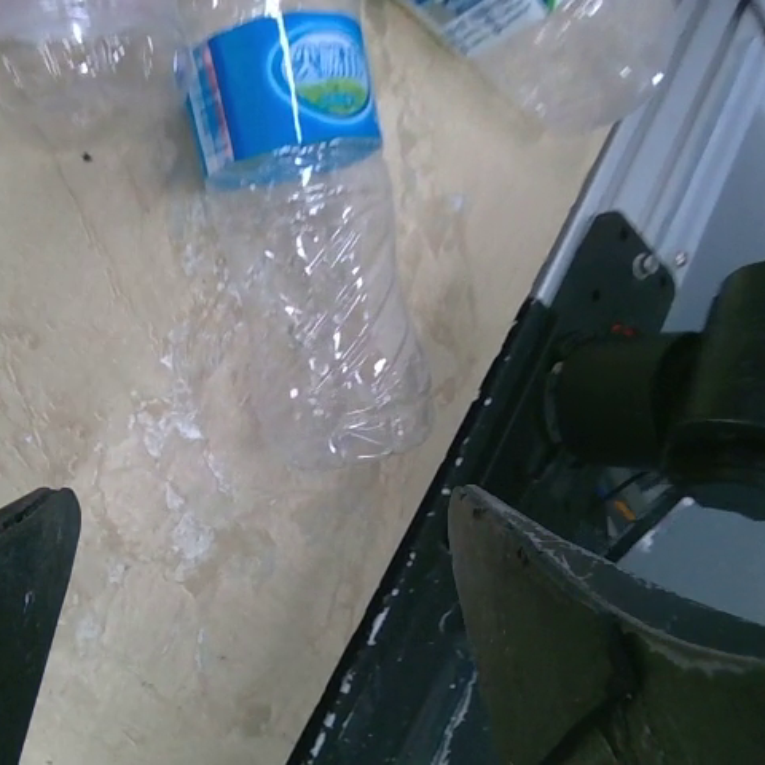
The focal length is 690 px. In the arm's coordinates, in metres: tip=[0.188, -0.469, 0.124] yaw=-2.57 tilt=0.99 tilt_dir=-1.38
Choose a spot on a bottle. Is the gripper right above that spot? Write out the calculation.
Bottle: at (72, 56)
Going straight down, the gripper lands at: (123, 469)
Gap right in the image ≈ -0.022 m
Gap up in the image ≈ 0.140 m
Image right, in the arm's axes = (cos(yaw), sin(yaw)) = (cos(-2.57), sin(-2.57)) = (-0.841, -0.541)
Image up, in the arm's axes = (-sin(yaw), cos(yaw)) = (0.541, -0.841)
Move = gap right × image right + gap up × image up = -0.022 × (-0.841, -0.541) + 0.140 × (0.541, -0.841) = (0.094, -0.106) m
Target = tip + move = (0.188, -0.469) + (0.094, -0.106) = (0.282, -0.575) m
Distance to move = √(0.094² + (-0.106)²) = 0.142 m
Lined up (within 0.02 m)? 0.142 ≥ 0.02, so no
